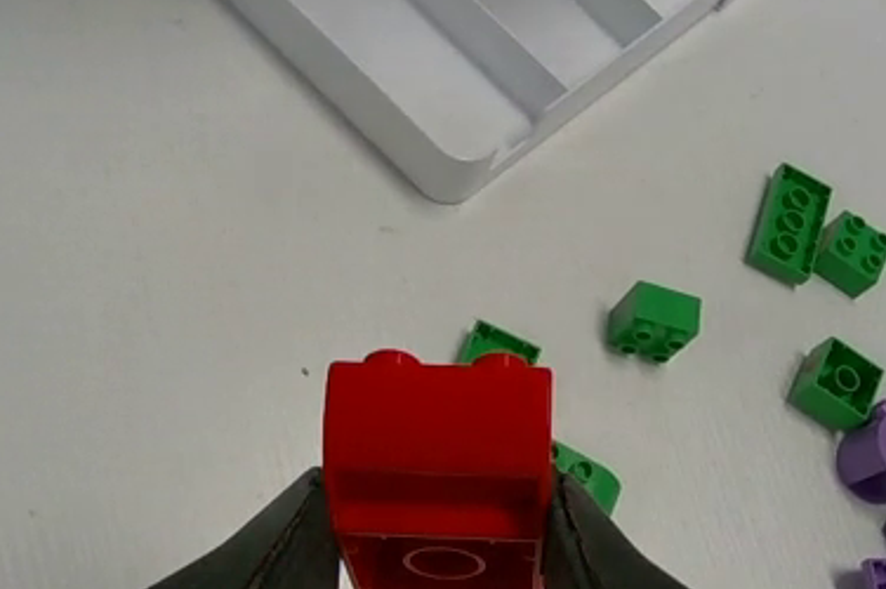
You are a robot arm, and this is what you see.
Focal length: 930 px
If the green brick seen at <792, 213> were dragged vertically to the bottom of the photo, would the bottom-left quarter contain it? Answer: No
To centre the green lego seen at <835, 389> in view, should the wrist camera pan left or right? Answer: Right
